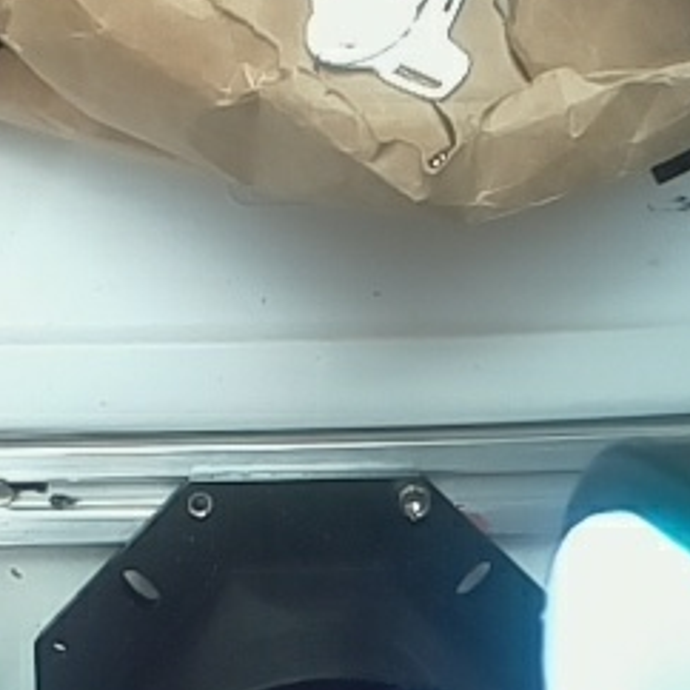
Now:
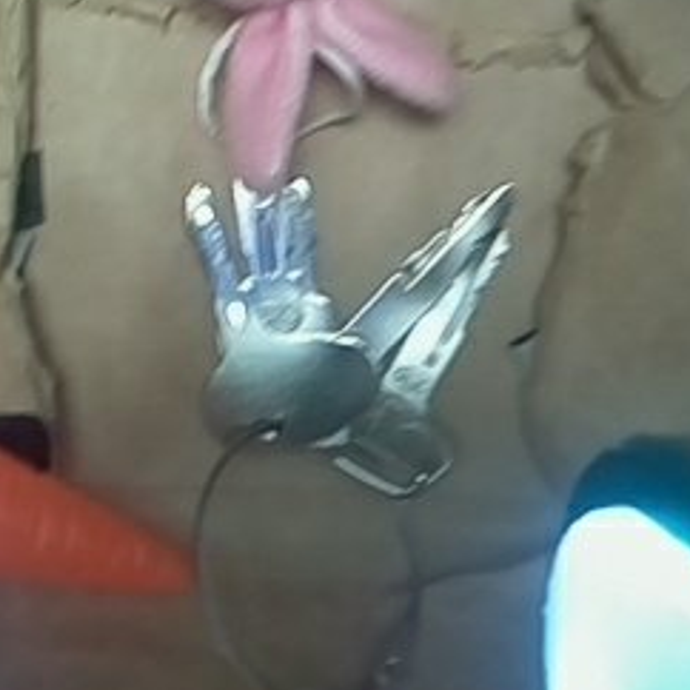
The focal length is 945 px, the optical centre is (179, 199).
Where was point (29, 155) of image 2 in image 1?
out of view
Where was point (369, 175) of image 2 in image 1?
out of view
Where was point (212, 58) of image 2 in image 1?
out of view
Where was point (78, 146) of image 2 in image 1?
out of view
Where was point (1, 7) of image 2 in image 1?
out of view
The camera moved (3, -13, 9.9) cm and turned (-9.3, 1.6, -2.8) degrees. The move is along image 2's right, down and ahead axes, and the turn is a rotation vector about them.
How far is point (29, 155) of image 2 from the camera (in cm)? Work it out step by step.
In image 1: out of view, so can't triangulate
Depth ≈ 17.1 cm
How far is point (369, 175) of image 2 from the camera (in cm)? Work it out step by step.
In image 1: out of view, so can't triangulate
Depth ≈ 17.5 cm
